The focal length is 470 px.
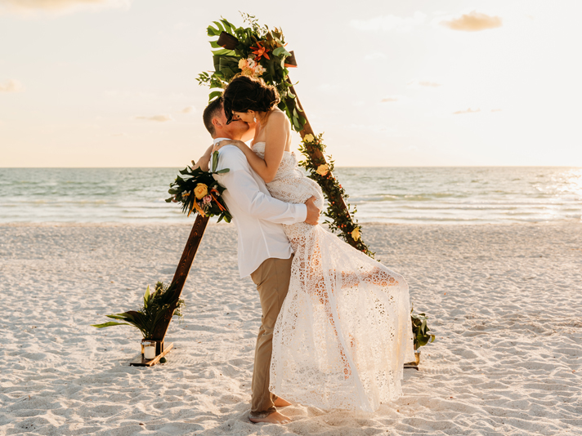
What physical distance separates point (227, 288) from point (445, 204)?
19.0 m

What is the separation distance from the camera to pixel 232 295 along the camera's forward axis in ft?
21.7

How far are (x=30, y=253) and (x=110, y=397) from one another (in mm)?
7617

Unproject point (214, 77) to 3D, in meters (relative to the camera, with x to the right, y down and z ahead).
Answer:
(-0.55, -1.01, 3.37)

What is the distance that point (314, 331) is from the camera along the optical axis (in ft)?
8.94

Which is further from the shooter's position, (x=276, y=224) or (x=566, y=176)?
(x=566, y=176)

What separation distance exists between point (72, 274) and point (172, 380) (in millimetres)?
4977

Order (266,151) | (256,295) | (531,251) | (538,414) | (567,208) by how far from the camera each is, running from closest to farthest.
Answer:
1. (266,151)
2. (538,414)
3. (256,295)
4. (531,251)
5. (567,208)

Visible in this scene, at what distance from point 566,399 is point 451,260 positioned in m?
6.20

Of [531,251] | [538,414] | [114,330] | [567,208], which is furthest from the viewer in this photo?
[567,208]

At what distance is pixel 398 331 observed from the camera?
2930 mm

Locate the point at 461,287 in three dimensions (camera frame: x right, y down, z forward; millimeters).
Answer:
(2539, 1041, 7015)

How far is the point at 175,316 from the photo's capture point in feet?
18.4

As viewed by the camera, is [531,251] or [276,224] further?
[531,251]

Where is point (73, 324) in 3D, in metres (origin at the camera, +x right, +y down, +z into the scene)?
(-2.45, 1.20, 5.26)

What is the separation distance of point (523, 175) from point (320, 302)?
66.3 metres

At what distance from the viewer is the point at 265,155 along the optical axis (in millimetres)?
2614

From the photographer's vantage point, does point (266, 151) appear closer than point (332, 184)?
Yes

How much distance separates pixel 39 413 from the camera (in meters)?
3.13

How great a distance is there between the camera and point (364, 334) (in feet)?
9.25

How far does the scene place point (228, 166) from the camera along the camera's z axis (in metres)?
2.56

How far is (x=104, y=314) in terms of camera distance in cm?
563

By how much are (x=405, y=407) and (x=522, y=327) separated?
8.24 ft
